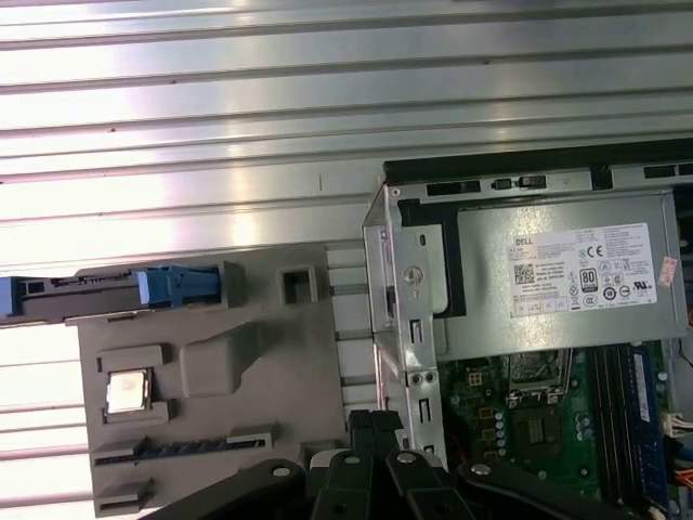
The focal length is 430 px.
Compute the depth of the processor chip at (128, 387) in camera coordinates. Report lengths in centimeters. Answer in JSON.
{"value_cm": 35.5}

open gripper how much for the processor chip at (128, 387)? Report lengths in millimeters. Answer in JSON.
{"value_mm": 34}

